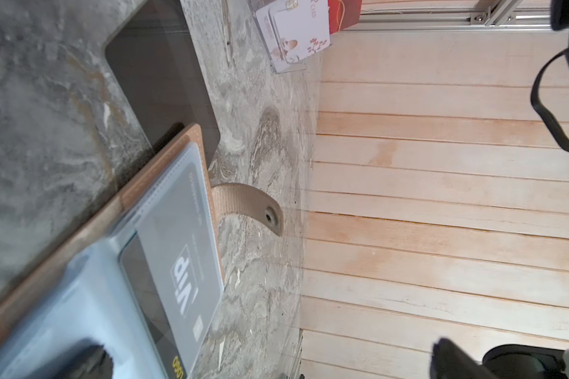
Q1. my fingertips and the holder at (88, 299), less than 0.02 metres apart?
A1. Nope

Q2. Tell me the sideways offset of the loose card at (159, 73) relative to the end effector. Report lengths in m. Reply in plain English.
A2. Looks like 0.041 metres to the left.

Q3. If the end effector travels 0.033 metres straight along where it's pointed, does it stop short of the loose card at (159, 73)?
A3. Yep

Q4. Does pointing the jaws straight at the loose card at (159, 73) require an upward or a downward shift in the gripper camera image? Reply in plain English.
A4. Head up to aim at the loose card at (159, 73).

